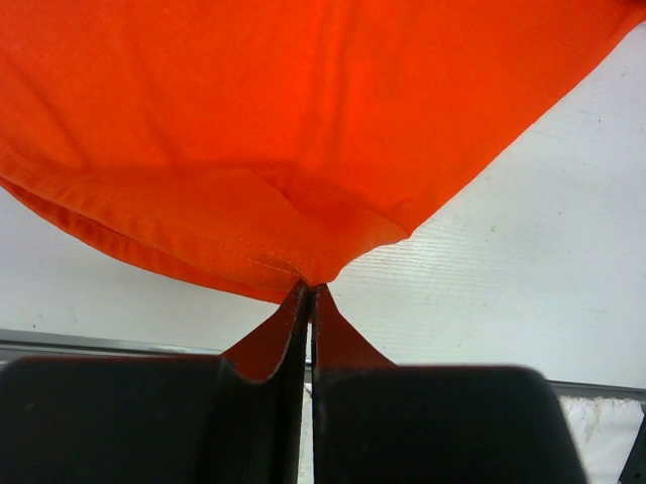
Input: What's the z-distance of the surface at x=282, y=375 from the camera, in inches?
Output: 2.8 inches
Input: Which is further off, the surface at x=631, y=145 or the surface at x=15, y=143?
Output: The surface at x=631, y=145
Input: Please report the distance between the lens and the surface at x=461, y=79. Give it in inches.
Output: 9.7 inches
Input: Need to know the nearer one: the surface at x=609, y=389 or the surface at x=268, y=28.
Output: The surface at x=268, y=28
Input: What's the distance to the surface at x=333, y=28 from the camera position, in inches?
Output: 9.1 inches
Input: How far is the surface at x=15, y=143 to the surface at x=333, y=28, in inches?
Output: 7.8 inches
